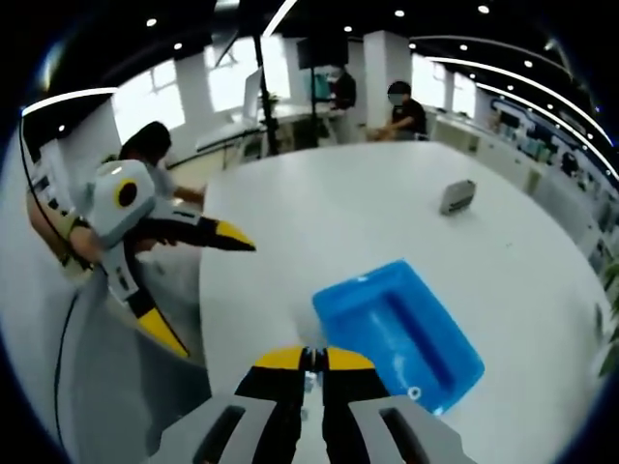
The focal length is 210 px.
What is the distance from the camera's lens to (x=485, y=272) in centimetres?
26.5

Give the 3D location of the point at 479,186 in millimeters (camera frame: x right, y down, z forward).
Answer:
(560, -203, 501)

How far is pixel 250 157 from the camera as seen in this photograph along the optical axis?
1.925 meters

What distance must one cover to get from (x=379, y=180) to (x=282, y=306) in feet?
1.352

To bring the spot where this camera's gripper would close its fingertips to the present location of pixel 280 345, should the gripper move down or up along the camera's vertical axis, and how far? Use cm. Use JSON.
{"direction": "down", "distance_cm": 5.3}

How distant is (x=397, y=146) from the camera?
0.741 metres

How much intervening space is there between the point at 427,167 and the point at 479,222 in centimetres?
30.2

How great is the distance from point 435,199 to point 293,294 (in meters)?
0.405

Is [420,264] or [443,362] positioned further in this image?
[420,264]

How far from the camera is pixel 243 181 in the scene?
0.546 metres

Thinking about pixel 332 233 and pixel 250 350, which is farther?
pixel 332 233

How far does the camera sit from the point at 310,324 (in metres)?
0.237

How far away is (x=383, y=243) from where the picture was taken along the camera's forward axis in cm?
33.1

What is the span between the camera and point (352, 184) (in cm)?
48.8

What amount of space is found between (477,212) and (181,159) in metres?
4.507

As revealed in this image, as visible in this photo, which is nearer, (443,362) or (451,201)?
(443,362)

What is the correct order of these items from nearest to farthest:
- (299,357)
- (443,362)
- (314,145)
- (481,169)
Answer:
1. (299,357)
2. (443,362)
3. (481,169)
4. (314,145)

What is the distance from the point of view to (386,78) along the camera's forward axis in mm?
2626

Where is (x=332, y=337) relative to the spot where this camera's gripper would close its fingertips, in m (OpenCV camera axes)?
(0.014, 0.022, 0.050)

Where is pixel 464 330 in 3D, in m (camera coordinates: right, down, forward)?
(0.204, 0.112, 0.203)

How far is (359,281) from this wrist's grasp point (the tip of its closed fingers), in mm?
105

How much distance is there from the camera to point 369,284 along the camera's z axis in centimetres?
22.8

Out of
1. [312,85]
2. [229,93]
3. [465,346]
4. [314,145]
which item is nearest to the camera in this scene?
[465,346]

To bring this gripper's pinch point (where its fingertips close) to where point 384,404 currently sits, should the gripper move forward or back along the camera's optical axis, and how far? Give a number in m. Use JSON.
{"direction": "back", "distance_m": 0.077}

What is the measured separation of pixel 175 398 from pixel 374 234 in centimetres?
39.9

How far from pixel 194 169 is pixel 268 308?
3612 mm

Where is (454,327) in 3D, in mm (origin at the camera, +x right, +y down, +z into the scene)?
(144, 82, 161)
